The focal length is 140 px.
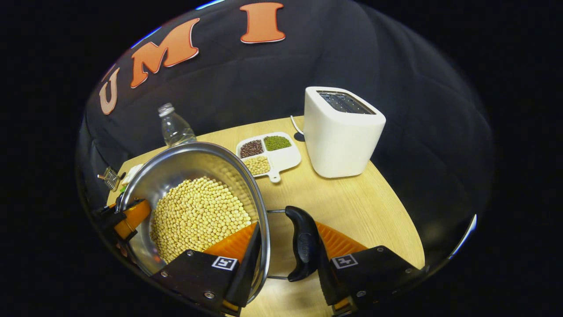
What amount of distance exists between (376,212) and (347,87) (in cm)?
55.5

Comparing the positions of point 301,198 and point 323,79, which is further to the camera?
point 323,79

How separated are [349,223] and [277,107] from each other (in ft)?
1.677

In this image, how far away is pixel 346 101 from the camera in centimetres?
28.1

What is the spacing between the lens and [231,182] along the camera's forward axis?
0.630 feet

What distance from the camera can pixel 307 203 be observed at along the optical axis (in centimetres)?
24.7

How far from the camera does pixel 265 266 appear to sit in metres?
0.074

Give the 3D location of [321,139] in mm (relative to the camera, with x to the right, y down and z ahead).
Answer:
(68, -44, 236)

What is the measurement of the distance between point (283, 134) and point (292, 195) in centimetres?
22.3

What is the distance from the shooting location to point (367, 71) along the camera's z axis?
383mm

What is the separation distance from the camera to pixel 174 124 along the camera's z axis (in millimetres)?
186

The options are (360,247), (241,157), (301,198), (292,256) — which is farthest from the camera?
(241,157)

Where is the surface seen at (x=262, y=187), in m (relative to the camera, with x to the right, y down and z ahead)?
(-0.041, 0.061, 0.284)

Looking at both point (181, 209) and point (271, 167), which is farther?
point (271, 167)

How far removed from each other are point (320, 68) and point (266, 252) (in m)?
0.616

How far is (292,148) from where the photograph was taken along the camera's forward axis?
0.355 m

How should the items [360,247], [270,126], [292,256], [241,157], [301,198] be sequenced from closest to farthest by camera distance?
[360,247] → [292,256] → [301,198] → [241,157] → [270,126]

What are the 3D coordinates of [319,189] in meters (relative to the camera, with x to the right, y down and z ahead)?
(0.073, 0.063, 0.268)

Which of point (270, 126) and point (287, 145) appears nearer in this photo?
point (287, 145)

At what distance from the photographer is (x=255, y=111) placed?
520mm

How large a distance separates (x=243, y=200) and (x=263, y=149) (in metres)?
0.206

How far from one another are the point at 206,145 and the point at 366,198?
0.300 meters

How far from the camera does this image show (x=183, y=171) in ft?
0.671
